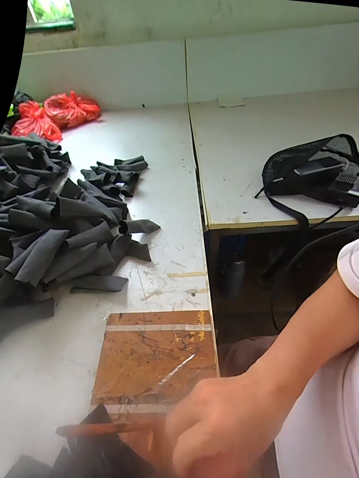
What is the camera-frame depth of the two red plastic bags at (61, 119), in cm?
92.9
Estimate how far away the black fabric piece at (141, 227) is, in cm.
49.5
